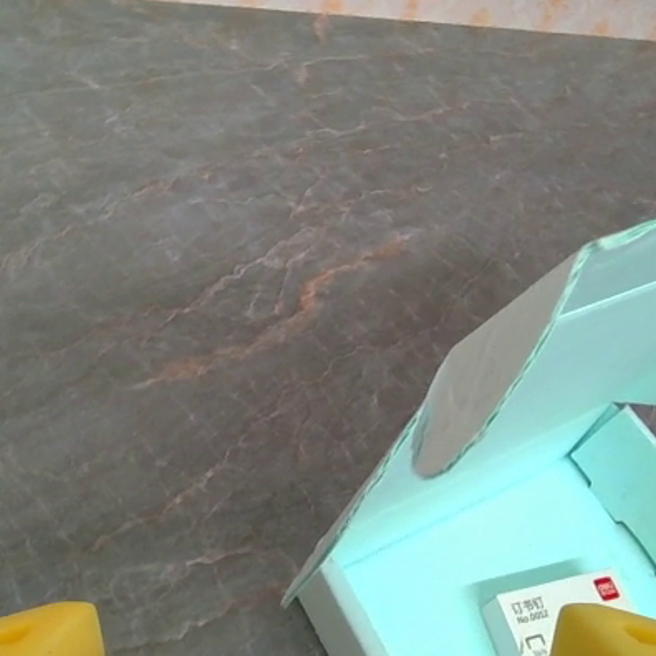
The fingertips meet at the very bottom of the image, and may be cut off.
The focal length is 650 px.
Question: Distance from the jaw tips to the white label at 534,620 along the approach axis? Tell me briefly.
Answer: Approx. 107 millimeters.

Question: By how much, and which way, is the white label at 534,620 off to the side of the gripper? Tell me briefly.
Answer: Something like 75 millimeters right.

